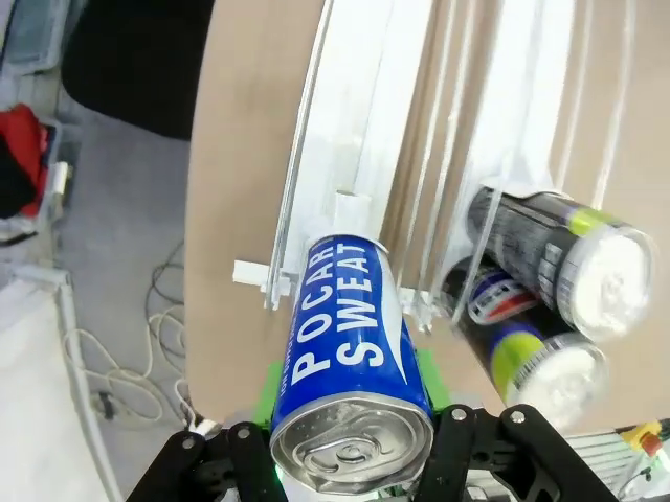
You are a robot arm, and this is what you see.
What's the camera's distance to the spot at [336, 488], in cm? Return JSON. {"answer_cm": 11}
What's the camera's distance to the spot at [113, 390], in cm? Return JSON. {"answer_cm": 136}
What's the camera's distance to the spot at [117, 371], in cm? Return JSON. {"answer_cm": 133}
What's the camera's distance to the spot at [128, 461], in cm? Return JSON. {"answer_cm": 149}
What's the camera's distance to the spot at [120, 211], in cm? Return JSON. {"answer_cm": 116}
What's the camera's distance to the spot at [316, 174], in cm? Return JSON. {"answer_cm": 26}
